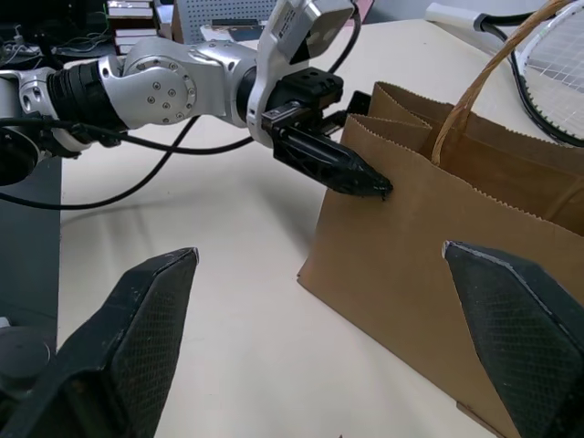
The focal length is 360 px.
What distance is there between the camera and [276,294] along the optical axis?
0.30m

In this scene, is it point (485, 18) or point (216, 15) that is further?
point (216, 15)

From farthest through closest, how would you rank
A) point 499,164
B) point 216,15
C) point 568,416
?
1. point 216,15
2. point 499,164
3. point 568,416

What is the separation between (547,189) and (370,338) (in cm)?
15.8

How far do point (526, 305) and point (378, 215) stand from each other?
6.02 inches

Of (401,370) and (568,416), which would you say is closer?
(568,416)

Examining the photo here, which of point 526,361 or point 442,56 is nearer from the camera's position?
point 526,361

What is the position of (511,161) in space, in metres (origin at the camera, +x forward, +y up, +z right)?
(0.233, 0.038, 0.147)

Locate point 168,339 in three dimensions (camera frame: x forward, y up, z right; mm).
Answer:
(79, -27, -26)

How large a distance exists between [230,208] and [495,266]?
0.29 m

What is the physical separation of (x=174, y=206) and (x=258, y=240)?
9.3 centimetres

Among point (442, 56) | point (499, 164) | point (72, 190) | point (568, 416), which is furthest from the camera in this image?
point (442, 56)

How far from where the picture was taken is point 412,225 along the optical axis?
20.6 cm

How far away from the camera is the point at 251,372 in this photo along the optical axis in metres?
0.25

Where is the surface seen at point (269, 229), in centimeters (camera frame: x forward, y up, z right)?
(34.0, -1.0, -1.7)

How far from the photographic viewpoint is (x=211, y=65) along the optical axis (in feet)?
0.86

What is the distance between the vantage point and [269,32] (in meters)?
0.23

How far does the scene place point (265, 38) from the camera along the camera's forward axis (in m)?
0.23

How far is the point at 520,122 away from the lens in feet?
1.67

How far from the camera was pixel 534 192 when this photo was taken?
232 mm

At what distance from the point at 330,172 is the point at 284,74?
3.22 inches

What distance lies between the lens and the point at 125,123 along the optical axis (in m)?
0.28

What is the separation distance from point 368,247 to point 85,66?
246 mm
